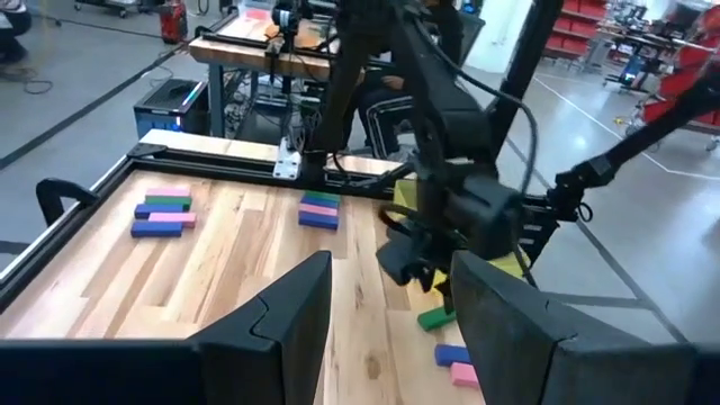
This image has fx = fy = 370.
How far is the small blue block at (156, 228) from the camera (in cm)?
57.7
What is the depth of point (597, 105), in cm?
504.1
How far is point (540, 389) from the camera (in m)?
0.064
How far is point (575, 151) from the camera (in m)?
3.533
